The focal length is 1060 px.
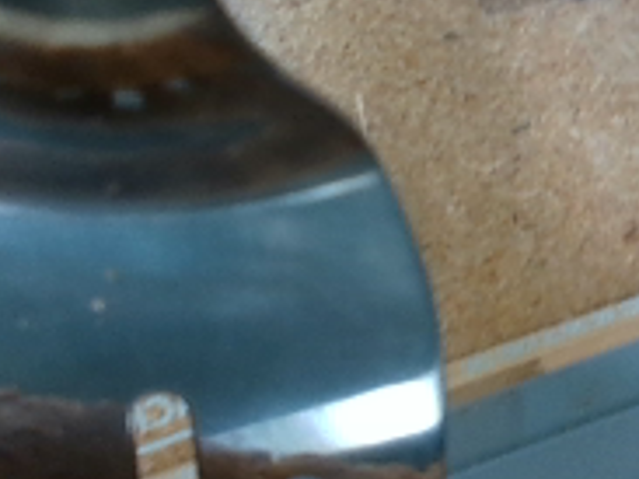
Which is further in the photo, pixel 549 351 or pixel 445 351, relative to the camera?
pixel 445 351

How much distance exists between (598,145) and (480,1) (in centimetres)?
4.0

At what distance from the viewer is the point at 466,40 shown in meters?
0.22

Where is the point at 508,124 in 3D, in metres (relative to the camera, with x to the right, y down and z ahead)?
(0.040, -0.025, 0.227)

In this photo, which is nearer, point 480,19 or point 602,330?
point 602,330

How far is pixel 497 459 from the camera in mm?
171

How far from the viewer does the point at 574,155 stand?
22.9 cm

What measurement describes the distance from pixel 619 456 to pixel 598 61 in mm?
92

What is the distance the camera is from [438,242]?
233mm

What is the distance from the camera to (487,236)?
233mm

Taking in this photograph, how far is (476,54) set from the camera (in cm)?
22.4

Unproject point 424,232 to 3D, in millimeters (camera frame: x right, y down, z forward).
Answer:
(23, -2, 232)

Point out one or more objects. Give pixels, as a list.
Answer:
- metal spatula [151,267]

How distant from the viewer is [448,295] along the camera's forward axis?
0.23m

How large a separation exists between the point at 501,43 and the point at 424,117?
2.2 centimetres

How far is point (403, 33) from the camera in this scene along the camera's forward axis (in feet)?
0.73
